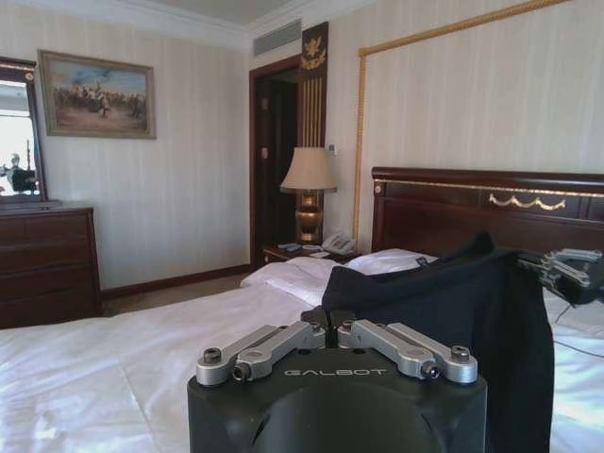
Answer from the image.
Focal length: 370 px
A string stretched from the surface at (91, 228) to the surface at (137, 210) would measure 0.65 m.
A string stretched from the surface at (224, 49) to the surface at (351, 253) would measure 2.36 m.
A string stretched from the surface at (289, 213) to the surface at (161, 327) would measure 2.69 m.
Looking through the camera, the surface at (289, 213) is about 3.95 m away.
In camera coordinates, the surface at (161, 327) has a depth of 1.34 m.
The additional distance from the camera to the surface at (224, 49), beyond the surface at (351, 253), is 0.94 m.
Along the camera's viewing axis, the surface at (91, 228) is 2.63 m out.
